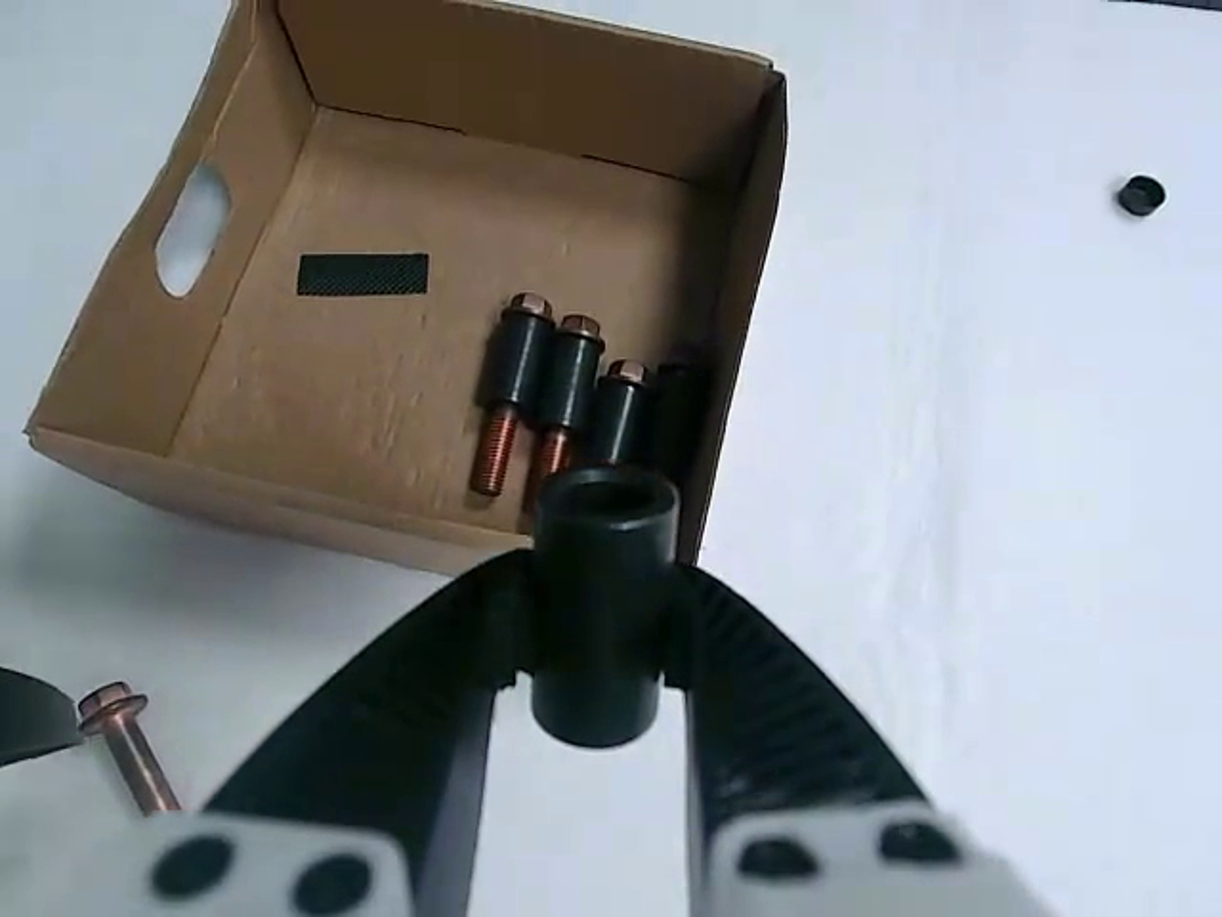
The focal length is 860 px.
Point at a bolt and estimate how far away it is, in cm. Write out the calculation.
Location: (516, 354)
Edge pixels: (481, 494), (531, 292)
Apparent span = sqrt((531 - 481)^2 + (494 - 292)^2) = 208 px
Physical span: about 7.4 cm
Depth = focal length * physical span / apparent span = 860 * 7.4 / 208 = 30.6 cm
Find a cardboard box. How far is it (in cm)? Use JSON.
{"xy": [587, 163], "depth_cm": 34.6}
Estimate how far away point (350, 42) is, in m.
0.327
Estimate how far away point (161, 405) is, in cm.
30.0
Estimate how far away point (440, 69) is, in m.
0.326
